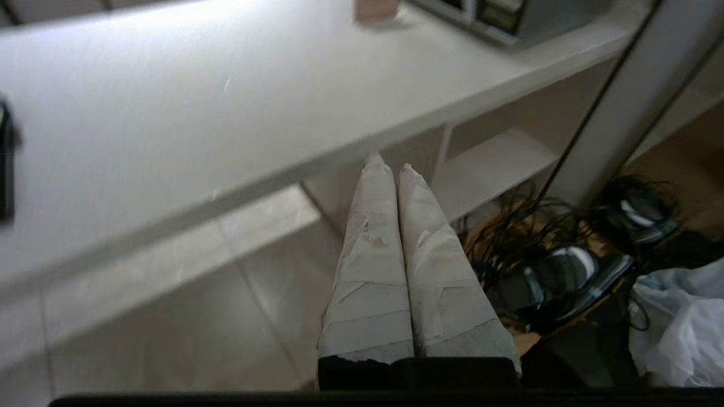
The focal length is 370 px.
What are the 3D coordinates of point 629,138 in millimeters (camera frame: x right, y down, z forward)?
(654, -161, 879)

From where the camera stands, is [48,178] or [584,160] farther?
[584,160]

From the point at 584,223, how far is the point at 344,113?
0.921m

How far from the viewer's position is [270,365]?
45.01 inches

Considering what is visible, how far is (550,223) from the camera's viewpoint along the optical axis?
1.144 m

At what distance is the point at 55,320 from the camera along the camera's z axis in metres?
1.157

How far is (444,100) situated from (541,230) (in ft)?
2.435

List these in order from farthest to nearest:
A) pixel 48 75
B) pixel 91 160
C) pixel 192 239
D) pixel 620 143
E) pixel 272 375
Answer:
pixel 192 239 > pixel 272 375 > pixel 620 143 > pixel 48 75 > pixel 91 160

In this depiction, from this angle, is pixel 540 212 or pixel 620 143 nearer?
pixel 620 143

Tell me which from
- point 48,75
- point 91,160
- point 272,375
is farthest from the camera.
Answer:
point 272,375

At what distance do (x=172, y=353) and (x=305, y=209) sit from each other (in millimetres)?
696

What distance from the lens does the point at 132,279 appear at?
127.0 centimetres

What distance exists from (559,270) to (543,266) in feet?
0.136

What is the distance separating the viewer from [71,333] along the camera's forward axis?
1.138 metres

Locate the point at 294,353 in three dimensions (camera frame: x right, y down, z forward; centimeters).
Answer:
(-21.7, 48.3, 117.5)

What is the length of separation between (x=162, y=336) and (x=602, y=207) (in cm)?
141.1

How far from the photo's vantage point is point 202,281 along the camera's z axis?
1.293 meters

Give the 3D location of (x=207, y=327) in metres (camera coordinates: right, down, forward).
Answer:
(-0.506, 0.405, 1.192)

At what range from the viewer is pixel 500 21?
2.238ft

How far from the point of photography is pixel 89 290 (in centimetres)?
122.8

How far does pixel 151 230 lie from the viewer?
1.352ft

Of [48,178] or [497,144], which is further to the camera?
[497,144]

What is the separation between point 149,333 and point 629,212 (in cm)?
150.6
